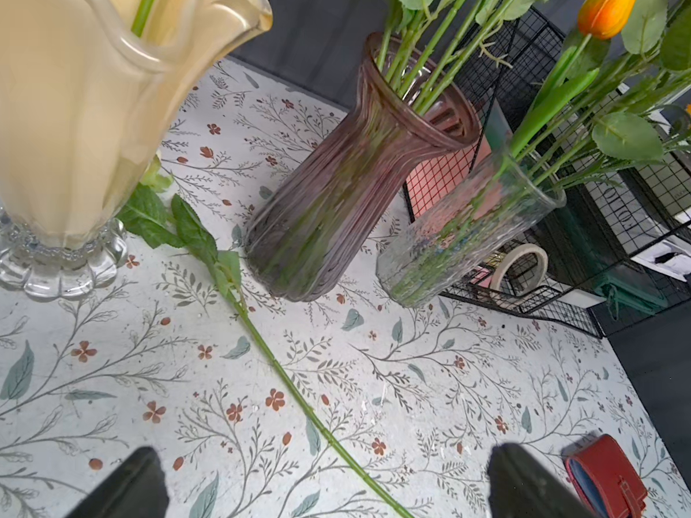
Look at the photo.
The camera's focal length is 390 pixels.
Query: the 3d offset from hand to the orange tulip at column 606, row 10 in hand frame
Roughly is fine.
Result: 22cm right, then 10cm up, then 28cm forward
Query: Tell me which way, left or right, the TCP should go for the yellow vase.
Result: left
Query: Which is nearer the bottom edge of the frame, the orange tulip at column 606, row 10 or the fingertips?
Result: the fingertips
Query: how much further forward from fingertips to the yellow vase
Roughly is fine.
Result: 10cm
